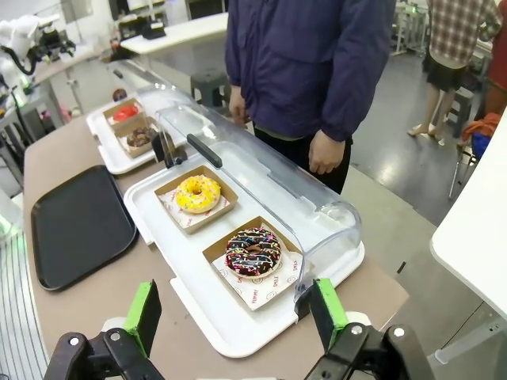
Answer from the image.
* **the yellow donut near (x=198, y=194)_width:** 9.1 centimeters
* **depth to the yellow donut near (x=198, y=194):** 60.7 centimeters
